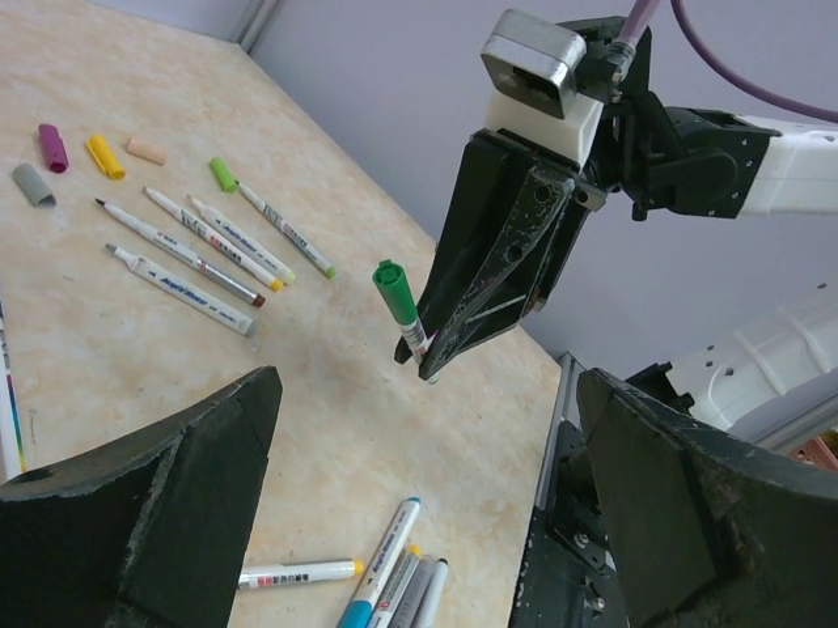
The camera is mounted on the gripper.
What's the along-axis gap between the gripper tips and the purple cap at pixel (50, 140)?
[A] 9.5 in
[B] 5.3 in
[A]
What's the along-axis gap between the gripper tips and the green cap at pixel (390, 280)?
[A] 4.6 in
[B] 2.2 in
[B]
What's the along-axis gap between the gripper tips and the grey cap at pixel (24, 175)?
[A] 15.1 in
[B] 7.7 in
[B]
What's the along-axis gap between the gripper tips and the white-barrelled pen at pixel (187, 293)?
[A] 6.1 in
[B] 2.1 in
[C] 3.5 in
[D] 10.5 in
[A]
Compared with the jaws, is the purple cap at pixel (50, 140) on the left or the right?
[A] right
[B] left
[B]
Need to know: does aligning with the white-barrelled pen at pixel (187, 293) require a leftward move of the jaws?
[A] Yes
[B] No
[A]
